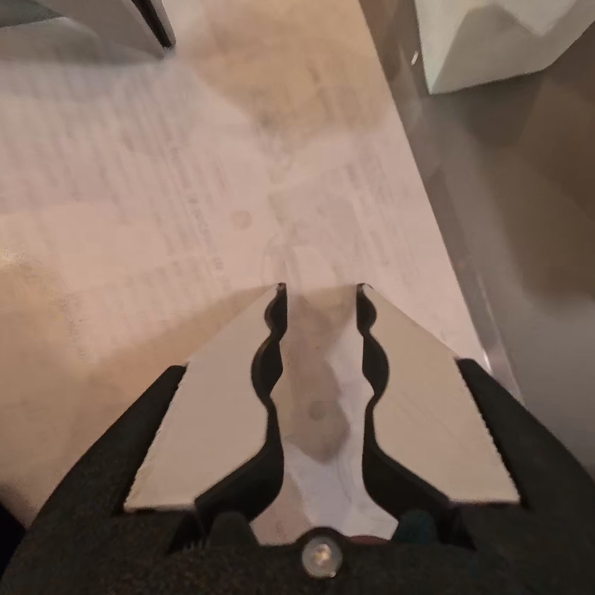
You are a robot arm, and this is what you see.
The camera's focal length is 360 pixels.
[request] Looking at this photo, would you say the spot at pixel (x=209, y=184) is nearer to the camera than the spot at pixel (x=261, y=427)?
[reply] nope
[request] What's the camera depth reading for the spot at pixel (x=13, y=469)? In centimeters, please.
[reply] about 17.3 cm
[request] What's the depth of the spot at pixel (x=528, y=302) in this frame? In centimeters, please.
[reply] about 14.9 cm
[request] Say whether the spot at pixel (x=567, y=38) is located less than 7 cm from the camera that shot this.
[reply] nope
[request] The spot at pixel (x=528, y=302) is how far from the spot at pixel (x=13, y=469)? In centimeters, please.
[reply] about 24.6 cm
[request] Tell me the distance between the camera and the spot at pixel (x=444, y=331). In centimeters, please.
[reply] about 15.4 cm
